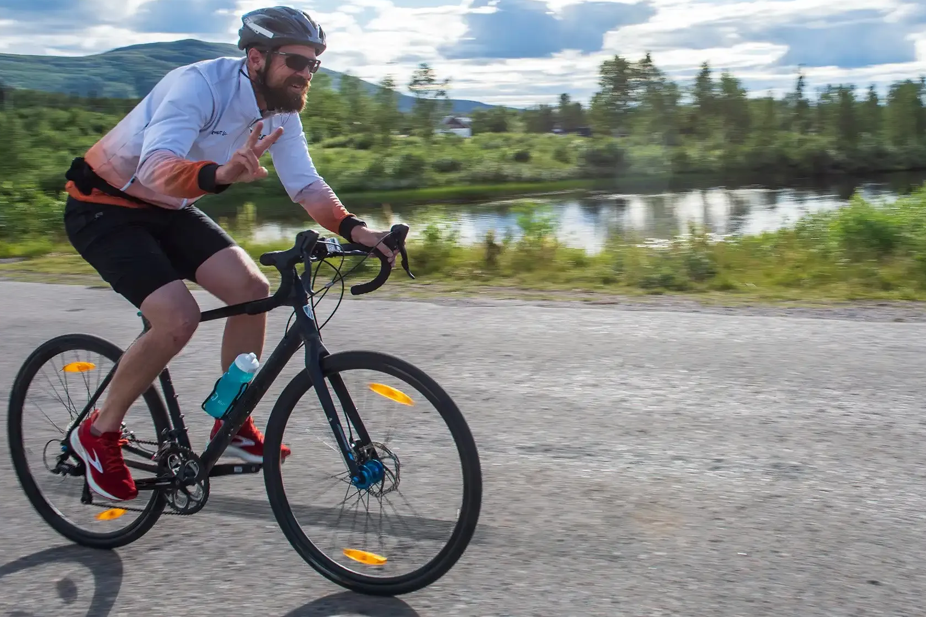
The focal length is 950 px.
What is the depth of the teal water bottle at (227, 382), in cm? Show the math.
Edge pixels: (254, 353), (207, 413)
Physical size ~ 25.2 cm
Size in pixels = sqrt((254 - 207)**2 + (413 - 353)**2) = 76 px
Distance = focal length * physical size / size in pixels = 950 * 25.2 / 76 = 315.0 cm
